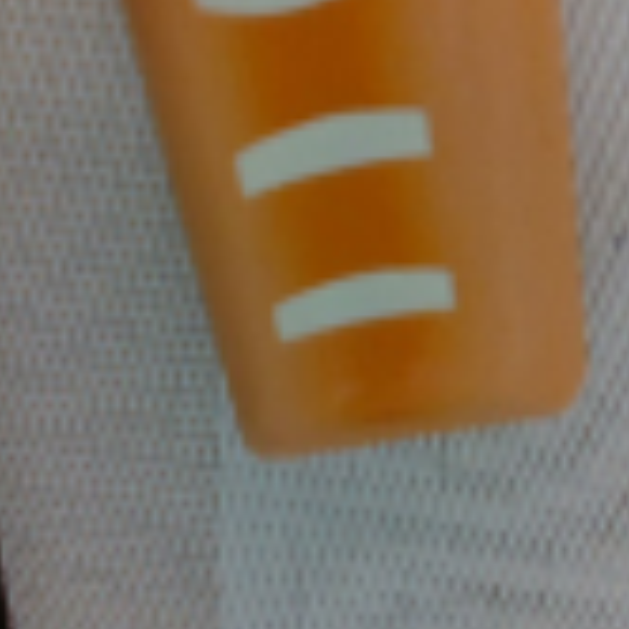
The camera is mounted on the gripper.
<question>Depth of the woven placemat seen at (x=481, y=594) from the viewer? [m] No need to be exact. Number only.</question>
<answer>0.17</answer>
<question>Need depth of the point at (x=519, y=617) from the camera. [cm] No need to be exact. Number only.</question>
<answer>18</answer>
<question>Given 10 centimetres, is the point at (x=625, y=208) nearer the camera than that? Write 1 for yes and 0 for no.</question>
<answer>0</answer>
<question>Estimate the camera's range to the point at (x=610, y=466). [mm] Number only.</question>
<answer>164</answer>
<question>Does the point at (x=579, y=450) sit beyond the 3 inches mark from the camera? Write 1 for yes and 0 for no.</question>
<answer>1</answer>
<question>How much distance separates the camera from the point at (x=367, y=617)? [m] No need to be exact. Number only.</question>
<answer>0.17</answer>
